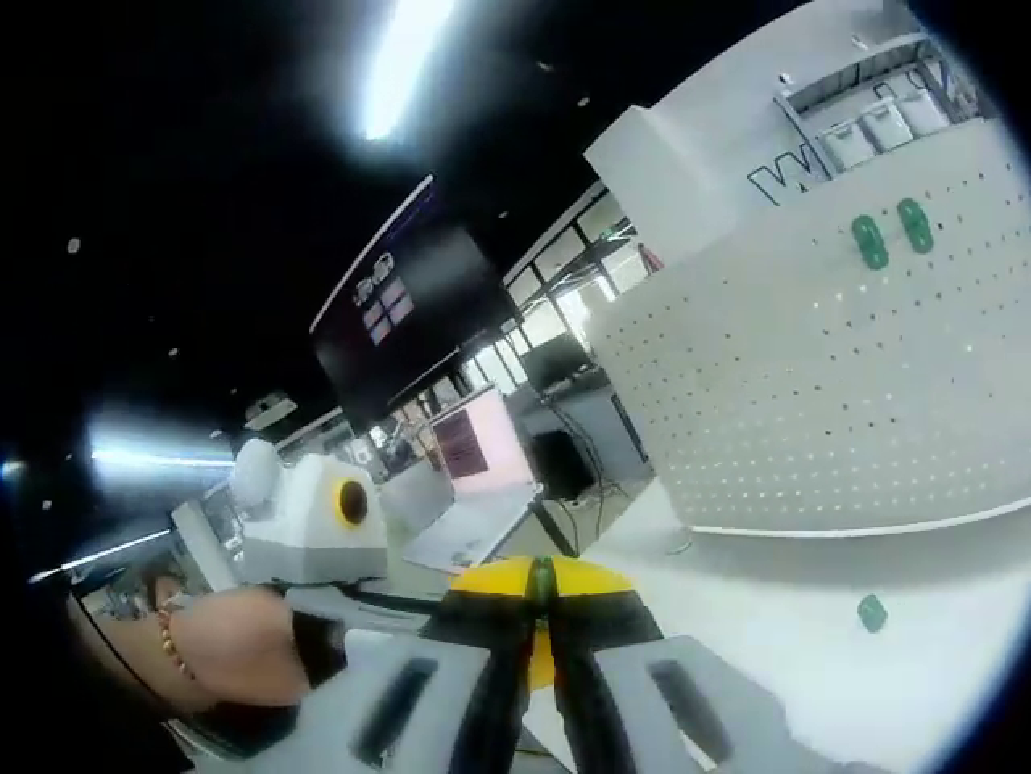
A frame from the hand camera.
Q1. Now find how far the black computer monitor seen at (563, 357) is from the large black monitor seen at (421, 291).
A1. ~243.7 centimeters

